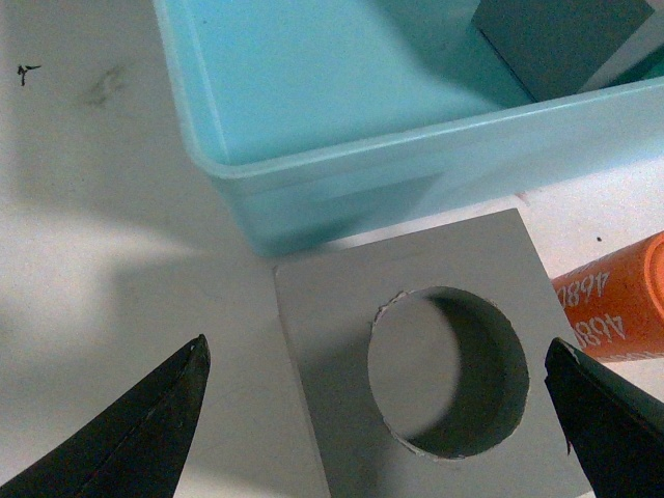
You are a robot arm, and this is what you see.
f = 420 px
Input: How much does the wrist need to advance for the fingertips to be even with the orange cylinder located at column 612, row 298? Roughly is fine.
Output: 5 cm
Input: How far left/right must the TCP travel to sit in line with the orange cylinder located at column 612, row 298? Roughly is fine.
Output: right 10 cm
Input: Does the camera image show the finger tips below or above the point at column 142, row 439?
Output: above
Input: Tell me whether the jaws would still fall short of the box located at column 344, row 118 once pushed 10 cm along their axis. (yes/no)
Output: yes
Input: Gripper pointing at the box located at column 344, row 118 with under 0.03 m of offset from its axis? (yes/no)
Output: yes
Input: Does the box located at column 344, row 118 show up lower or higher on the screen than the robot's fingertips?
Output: higher
